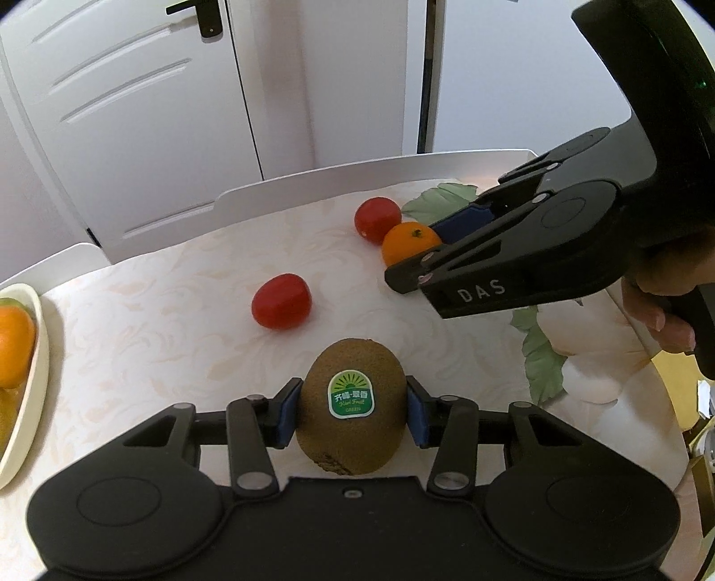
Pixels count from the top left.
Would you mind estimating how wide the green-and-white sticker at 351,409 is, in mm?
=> 18
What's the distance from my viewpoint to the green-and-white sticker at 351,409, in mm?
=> 123
